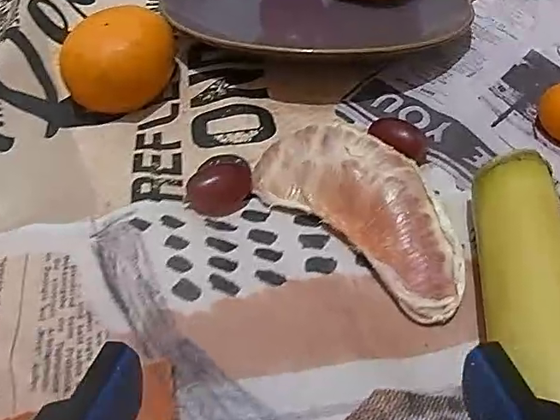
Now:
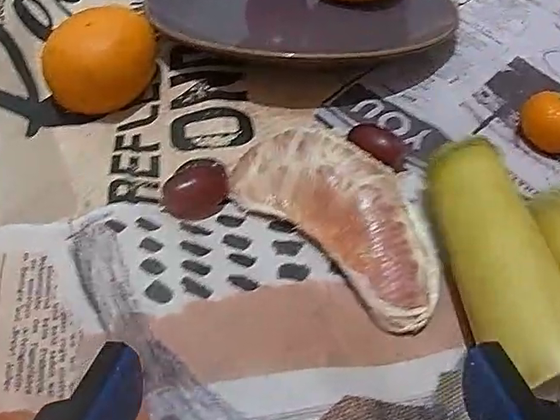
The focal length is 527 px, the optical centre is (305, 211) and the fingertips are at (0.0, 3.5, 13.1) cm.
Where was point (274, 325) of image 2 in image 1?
[303, 319]
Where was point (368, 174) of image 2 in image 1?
[392, 167]
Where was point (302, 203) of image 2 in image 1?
[327, 197]
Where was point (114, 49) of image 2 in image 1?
[132, 49]
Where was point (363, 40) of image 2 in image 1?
[379, 36]
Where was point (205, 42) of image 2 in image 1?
[223, 40]
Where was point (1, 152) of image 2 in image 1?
[20, 153]
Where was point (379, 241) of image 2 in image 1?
[405, 233]
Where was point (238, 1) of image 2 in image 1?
out of view
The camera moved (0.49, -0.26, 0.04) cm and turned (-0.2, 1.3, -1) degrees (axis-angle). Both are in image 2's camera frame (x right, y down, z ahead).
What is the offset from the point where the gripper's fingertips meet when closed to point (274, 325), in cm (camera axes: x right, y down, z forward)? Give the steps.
In image 1: (303, 319)
Lens distortion: small
Corrected for the turn = (303, 319) rotated by (0.2, -1.3, 1) degrees = (289, 317)
Parallax in x = 289 − 274 = 15 px
Pixels from centre = 289 − 305 = -16 px
Depth = (focal length × move right − pixels from centre × move ahead) / parallax = (527 × 0.49 − (-16) × 0.04) / 15 = (258.23 − (-0.64)) / 15 = 258.87 / 15 = 17.3 cm
Right of the camera = (x − centre x) × depth / focal length = (274 − 305) × 17.3 / 527 = -1.0 cm
Down from the camera = (y − centre y) × depth / focal length = (325 − 211) × 17.3 / 527 = 3.7 cm
From the fingertips = (right, down, depth) − fingertips = (-1.0, 3.7, 17.3) − (0.0, 3.5, 13.1) = (-1.0, 0.2, 4.2) cm
Would closing now pinch that exact spot? no
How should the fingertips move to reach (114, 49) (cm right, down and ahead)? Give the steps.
In image 1: (132, 49)
Lens distortion: too large to triangulate
Depth by eye ≈ 24.0 cm
Right of the camera ≈ -9.4 cm
Down from the camera ≈ -8.0 cm
From the fingertips = (right, down, depth) − fingertips = (-9.4, -8.0, 24.0) − (0.0, 3.5, 13.1) = (-9.4, -11.5, 10.9) cm
Would closing now pinch that exact spot? no
